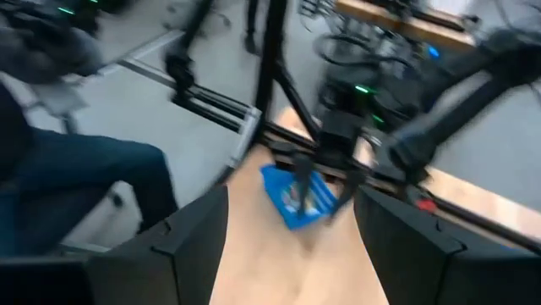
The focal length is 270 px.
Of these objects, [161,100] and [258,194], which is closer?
[258,194]

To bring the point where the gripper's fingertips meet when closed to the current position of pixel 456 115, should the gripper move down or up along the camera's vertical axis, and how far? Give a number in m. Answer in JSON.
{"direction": "up", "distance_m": 0.078}

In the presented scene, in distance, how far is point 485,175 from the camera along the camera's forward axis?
1.86 metres

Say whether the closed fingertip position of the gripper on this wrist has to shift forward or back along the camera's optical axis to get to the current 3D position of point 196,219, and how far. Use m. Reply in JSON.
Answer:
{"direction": "back", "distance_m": 0.034}

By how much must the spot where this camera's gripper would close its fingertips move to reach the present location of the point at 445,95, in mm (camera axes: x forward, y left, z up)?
(335, -276, 109)

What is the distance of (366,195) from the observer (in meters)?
0.10

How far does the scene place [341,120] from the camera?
35.8cm

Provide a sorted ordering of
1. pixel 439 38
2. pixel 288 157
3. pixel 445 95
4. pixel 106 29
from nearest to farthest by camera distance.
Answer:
pixel 445 95 → pixel 288 157 → pixel 439 38 → pixel 106 29

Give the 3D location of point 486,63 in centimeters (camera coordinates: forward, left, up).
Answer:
(42.5, -33.8, 13.7)

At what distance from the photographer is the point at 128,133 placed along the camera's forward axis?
72.25 inches

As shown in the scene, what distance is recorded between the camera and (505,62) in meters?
0.42

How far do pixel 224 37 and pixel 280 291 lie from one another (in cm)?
287.6

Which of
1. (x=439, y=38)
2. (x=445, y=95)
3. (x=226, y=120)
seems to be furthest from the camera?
(x=439, y=38)

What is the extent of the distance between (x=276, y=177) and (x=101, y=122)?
1.73m

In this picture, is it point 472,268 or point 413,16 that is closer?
point 472,268

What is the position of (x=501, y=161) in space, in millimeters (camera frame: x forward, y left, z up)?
(1974, -1682, -73)

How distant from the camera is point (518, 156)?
6.653ft

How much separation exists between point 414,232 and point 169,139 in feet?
6.26

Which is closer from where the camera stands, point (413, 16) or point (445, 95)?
point (445, 95)

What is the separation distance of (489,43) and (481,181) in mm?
1800

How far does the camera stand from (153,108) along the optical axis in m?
2.02

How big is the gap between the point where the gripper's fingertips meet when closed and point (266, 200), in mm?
518

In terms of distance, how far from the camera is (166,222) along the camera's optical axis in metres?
0.07

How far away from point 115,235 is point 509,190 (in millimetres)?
2394

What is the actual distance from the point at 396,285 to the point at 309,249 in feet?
1.65

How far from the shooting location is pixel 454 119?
461 millimetres

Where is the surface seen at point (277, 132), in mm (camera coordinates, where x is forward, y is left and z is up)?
(745, -22, 50)
